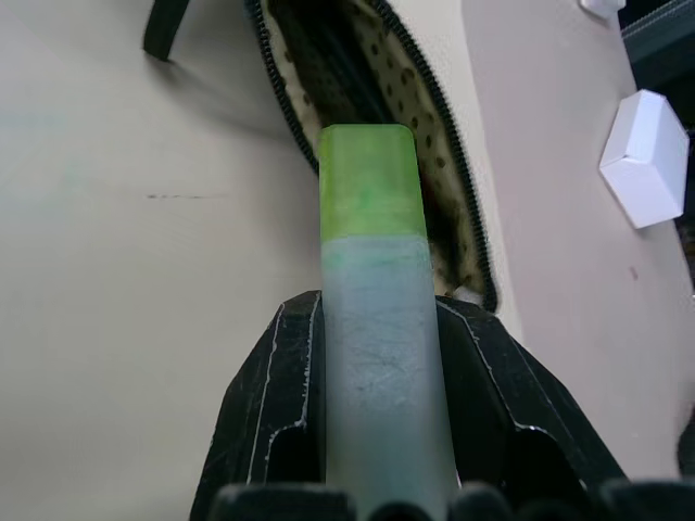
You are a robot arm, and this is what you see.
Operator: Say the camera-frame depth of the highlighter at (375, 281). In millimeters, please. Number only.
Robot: 88
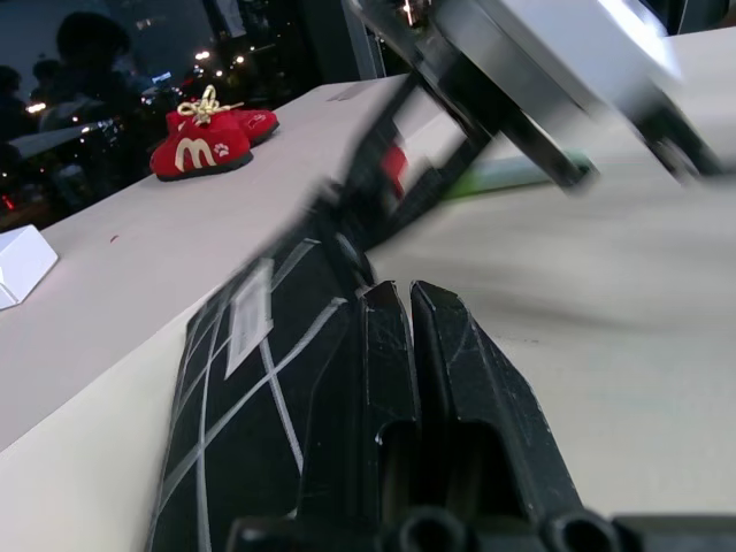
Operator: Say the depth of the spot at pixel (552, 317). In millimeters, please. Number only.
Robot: 201
